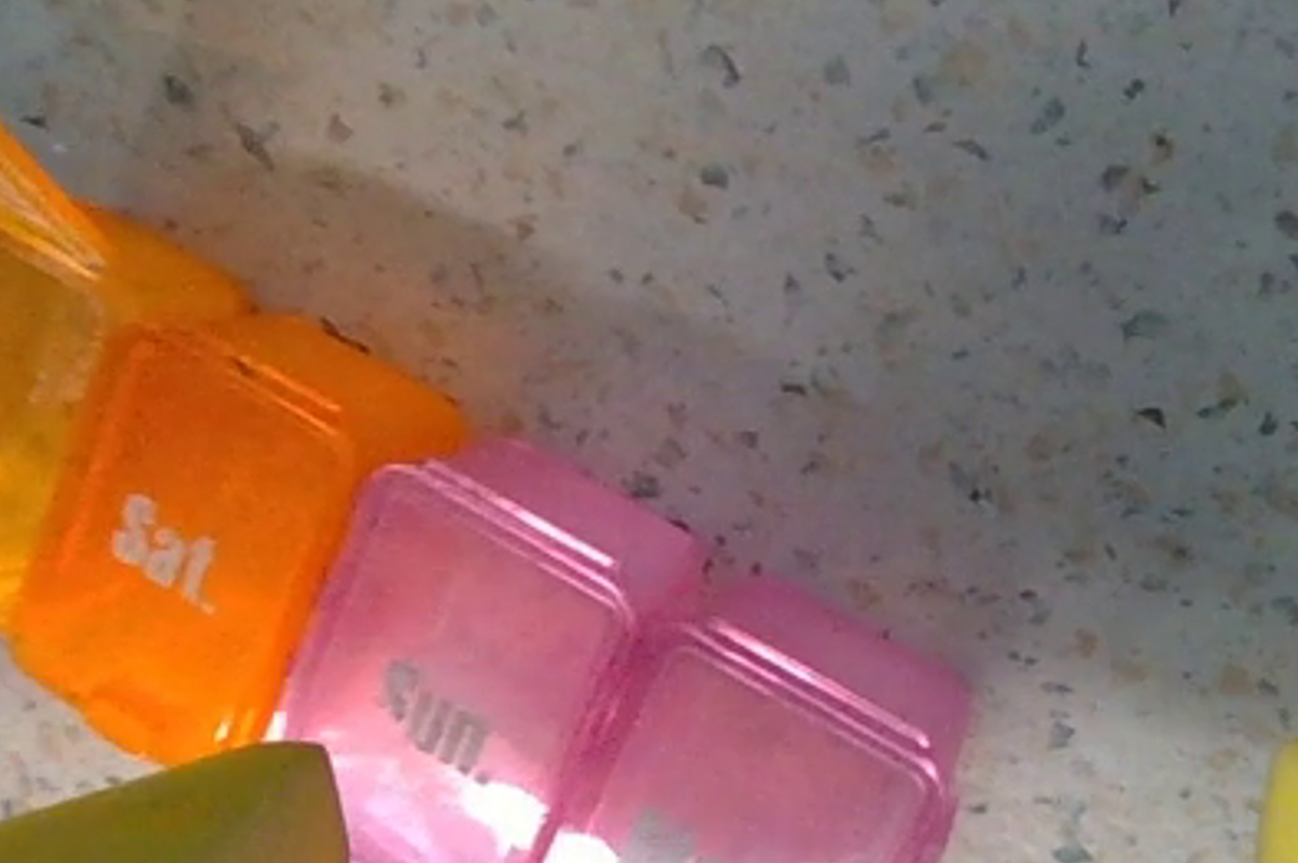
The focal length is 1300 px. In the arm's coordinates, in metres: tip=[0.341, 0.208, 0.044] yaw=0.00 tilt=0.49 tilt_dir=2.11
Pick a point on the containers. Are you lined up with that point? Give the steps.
Containers: pixel (429, 683)
Going straight down, the gripper lands at: (830, 759)
Gap right in the image: about -0.036 m
Gap up in the image: about 0.003 m
Image right, in the arm's axes = (cos(yaw), sin(yaw)) = (cos(0.00), sin(0.00)) = (1.000, 0.000)
Image up, in the arm's axes = (-sin(yaw), cos(yaw)) = (0.000, 1.000)
Move = gap right * image right + gap up * image up = -0.036 * (1.000, 0.000) + 0.003 * (0.000, 1.000) = (-0.036, 0.003) m
Goal = tip + move = (0.341, 0.208) + (-0.036, 0.003) = (0.305, 0.211) m
Distance to move = sqrt((-0.036)^2 + 0.003^2) = 0.036 m
Lined up (within 0.02 m)? 0.036 >= 0.02, so no
